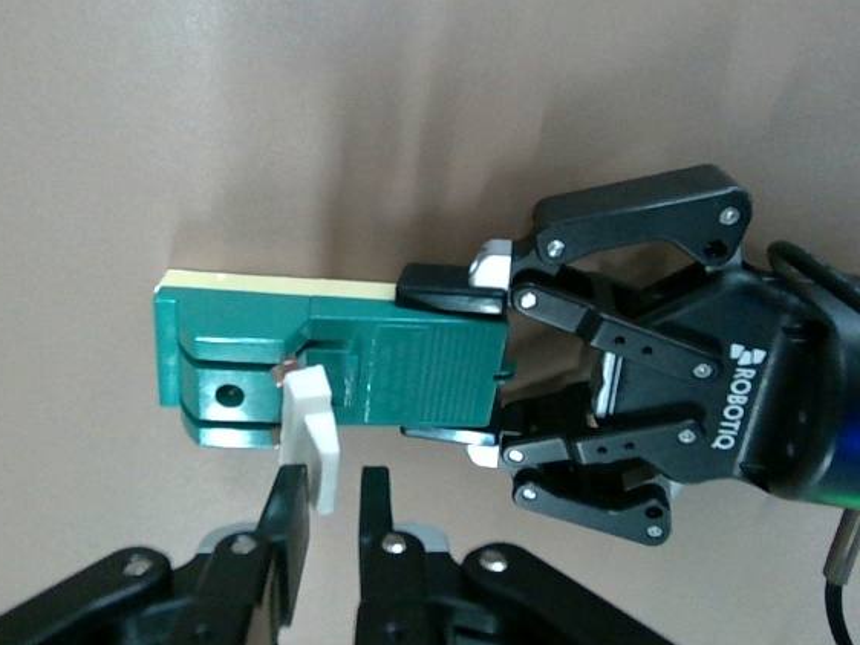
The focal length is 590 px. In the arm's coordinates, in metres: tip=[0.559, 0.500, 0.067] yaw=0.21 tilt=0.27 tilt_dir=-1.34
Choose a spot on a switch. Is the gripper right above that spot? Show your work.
Switch: at (309, 428)
Going straight down, the gripper lands at: (340, 416)
Gap right in the image ≈ -0.006 m
Gap up in the image ≈ 0.026 m (as if seen from straight overhead; perspective puts the point's pixel below the landing spot)
Image right, in the arm's axes = (cos(yaw), sin(yaw)) = (cos(0.21), sin(0.21)) = (0.978, 0.208)
Image up, in the arm's axes = (-sin(yaw), cos(yaw)) = (-0.208, 0.978)
Move = gap right · image right + gap up · image up = -0.006 · (0.978, 0.208) + 0.026 · (-0.208, 0.978) = (-0.011, 0.024) m
New position = tip + move = (0.559, 0.500) + (-0.011, 0.024) = (0.548, 0.524) m
Length of the move = √((-0.011)² + 0.024²) = 0.026 m
Lined up (within 0.02 m)? 0.026 ≥ 0.02, so no
